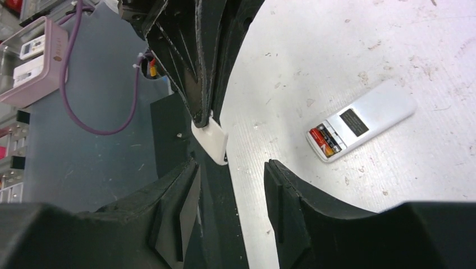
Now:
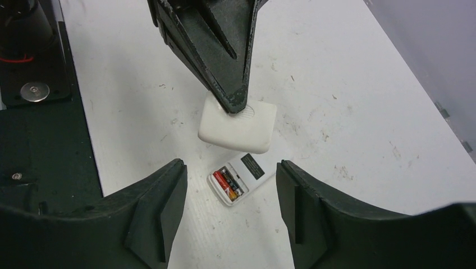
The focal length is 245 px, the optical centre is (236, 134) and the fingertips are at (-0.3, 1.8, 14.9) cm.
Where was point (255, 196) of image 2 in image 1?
[358, 154]
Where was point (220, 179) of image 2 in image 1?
[317, 136]
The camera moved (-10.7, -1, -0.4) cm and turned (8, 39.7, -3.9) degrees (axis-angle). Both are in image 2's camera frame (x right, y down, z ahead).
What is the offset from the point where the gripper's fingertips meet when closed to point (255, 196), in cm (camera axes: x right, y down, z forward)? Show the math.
Match in image 1: (358, 154)
Lens distortion: small
With the camera's turn undone = (358, 154) rotated by (-8, -39.7, 3.9) degrees = (176, 189)
Disparity in x = 176 - 255 = -79 px
Pixels from centre = 176 - 236 = -60 px
Depth = (focal length · move right - pixels from centre · move ahead) / disparity = (245 · (-10.7) - (-60) · (-0.4)) / (-79) = (-2621.5 - 24) / (-79) = -2645.5 / (-79) = 33.5 cm
Right of the camera = (x - centre x) · depth / focal length = (255 - 236) · 33.5 / 245 = 2.6 cm
Down from the camera = (y - centre y) · depth / focal length = (196 - 134) · 33.5 / 245 = 8.5 cm
Offset = (right, down, depth) - fingertips = (2.6, 8.5, 33.5) - (-0.3, 1.8, 14.9) = (2.9, 6.7, 18.6) cm
If I closed now, would that point be between the fingertips? no
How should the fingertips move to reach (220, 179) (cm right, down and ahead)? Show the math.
Match in image 1: (317, 136)
Lens distortion: small
With the camera's turn undone = (317, 136) rotated by (-8, -39.7, 3.9) degrees = (138, 172)
Disparity in x = 138 - 220 = -82 px
Pixels from centre = 138 - 236 = -98 px
Depth = (focal length · move right - pixels from centre · move ahead) / disparity = (245 · (-10.7) - (-98) · (-0.4)) / (-82) = (-2621.5 - 39.2) / (-82) = -2660.7 / (-82) = 32.4 cm
Right of the camera = (x - centre x) · depth / focal length = (220 - 236) · 32.4 / 245 = -2.1 cm
Down from the camera = (y - centre y) · depth / focal length = (179 - 134) · 32.4 / 245 = 6.0 cm
Offset = (right, down, depth) - fingertips = (-2.1, 6.0, 32.4) - (-0.3, 1.8, 14.9) = (-1.8, 4.2, 17.5) cm
If I closed now, would that point be between the fingertips? no
